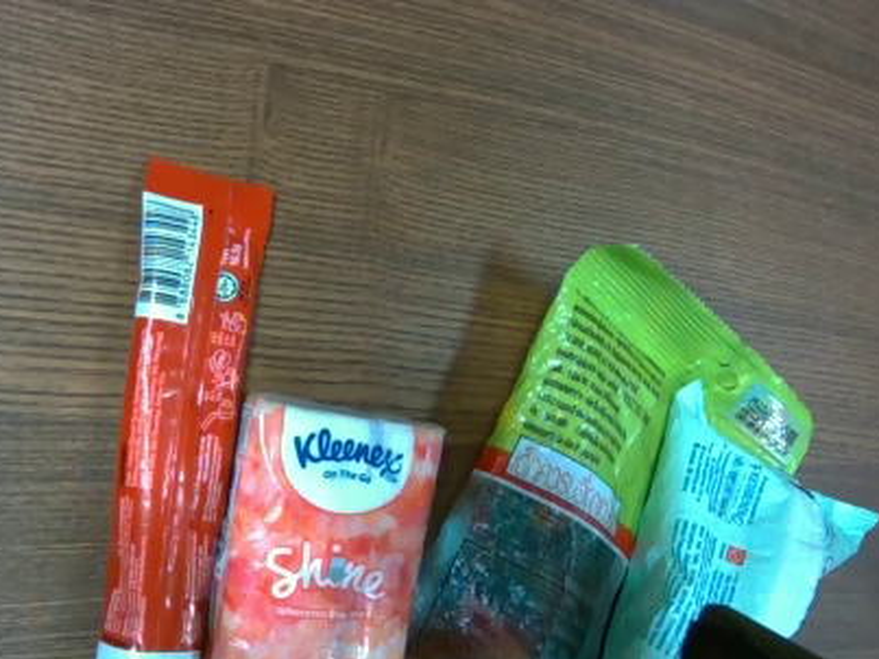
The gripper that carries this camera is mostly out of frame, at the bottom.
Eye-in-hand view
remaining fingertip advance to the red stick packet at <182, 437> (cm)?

8.9 centimetres

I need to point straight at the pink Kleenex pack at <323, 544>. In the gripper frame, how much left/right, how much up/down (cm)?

left 0.2 centimetres / down 4.1 centimetres

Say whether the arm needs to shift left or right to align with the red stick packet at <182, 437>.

left

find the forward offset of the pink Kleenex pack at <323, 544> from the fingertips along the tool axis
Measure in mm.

74 millimetres

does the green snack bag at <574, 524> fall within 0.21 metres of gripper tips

yes

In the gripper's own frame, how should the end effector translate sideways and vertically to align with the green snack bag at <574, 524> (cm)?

right 7.1 centimetres / down 5.5 centimetres

